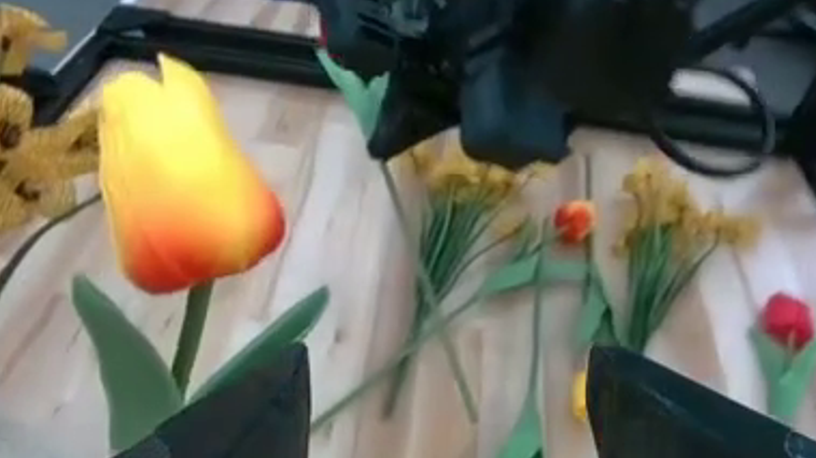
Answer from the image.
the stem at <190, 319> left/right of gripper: Left
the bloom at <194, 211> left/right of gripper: Left
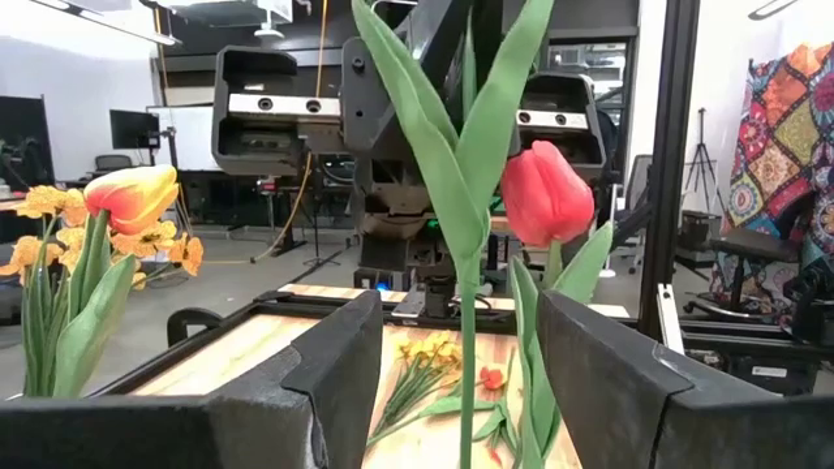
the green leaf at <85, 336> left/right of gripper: Left
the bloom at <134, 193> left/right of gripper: Left
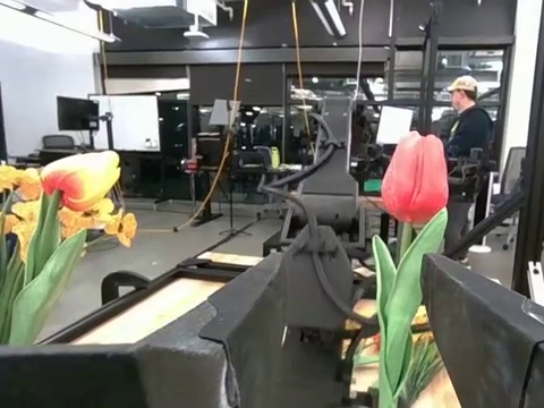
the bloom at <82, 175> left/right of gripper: Left
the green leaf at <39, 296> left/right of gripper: Left
